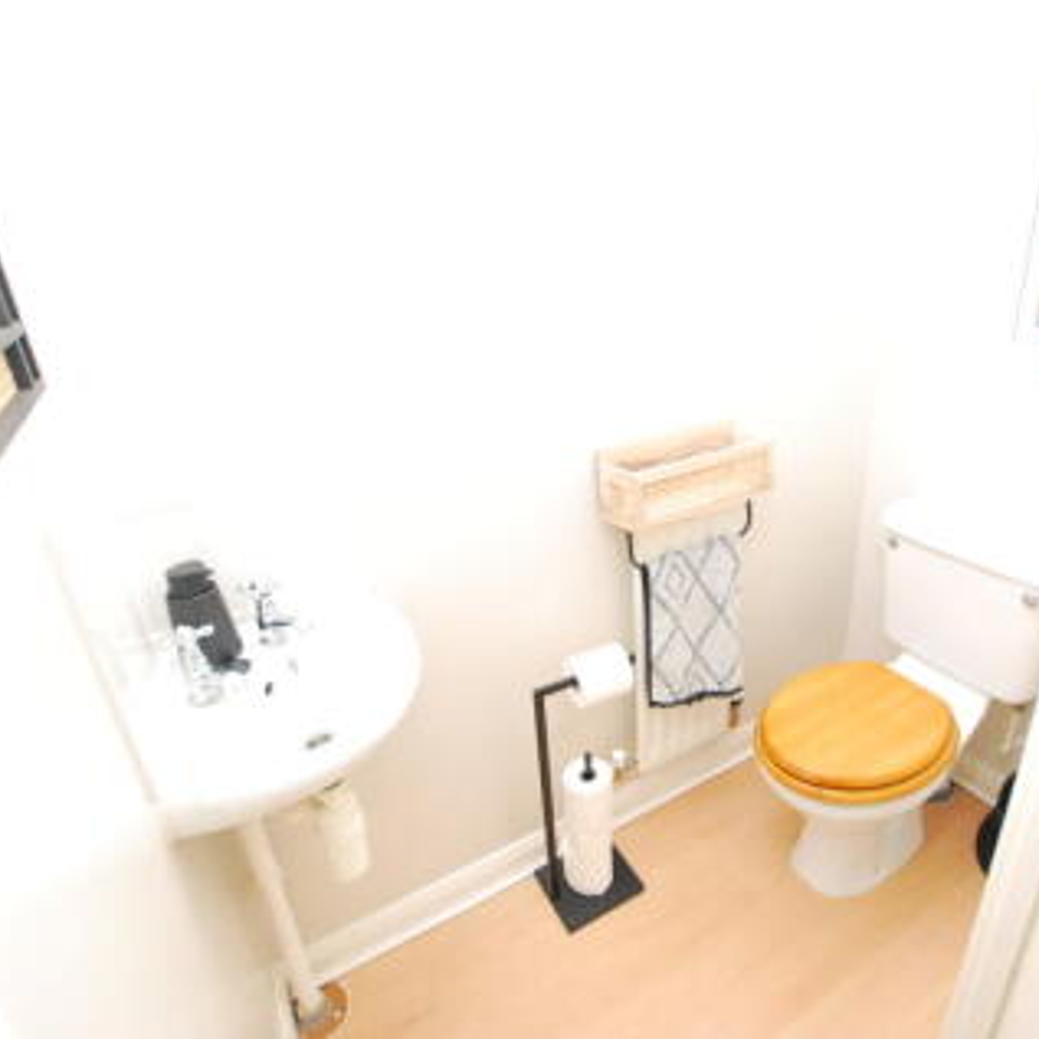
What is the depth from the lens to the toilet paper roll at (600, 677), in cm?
134.1
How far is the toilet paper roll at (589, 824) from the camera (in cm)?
148.3
